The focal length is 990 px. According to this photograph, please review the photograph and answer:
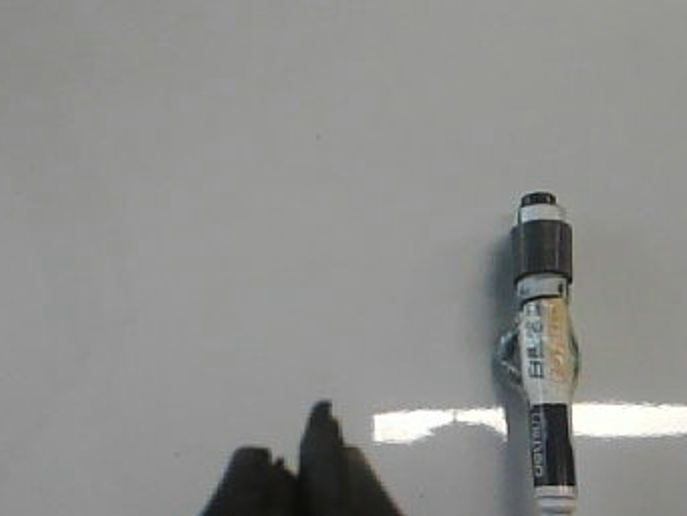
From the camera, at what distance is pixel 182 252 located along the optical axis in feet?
1.27

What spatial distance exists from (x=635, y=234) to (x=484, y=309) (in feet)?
0.22

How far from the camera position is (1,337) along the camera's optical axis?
1.237ft

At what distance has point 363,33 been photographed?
415mm

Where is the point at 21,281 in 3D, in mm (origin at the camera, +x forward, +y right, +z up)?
(383, -126, -9)

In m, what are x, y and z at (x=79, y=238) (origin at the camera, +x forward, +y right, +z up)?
(0.388, -0.105, 0.008)

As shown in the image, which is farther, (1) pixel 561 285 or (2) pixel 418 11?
(2) pixel 418 11

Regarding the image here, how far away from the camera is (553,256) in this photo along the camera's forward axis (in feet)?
1.20

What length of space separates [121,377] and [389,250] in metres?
0.12

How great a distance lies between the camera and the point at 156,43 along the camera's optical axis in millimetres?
410

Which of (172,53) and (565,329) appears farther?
(172,53)

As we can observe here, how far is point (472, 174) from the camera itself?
40.1cm

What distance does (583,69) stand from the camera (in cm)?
41.4

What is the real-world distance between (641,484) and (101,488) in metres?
0.20

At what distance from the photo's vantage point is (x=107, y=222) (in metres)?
0.39

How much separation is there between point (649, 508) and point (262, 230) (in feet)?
0.59

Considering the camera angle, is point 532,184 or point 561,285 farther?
point 532,184

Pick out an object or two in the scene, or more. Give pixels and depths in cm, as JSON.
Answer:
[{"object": "uncapped marker", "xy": [542, 379], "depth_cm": 35.4}]
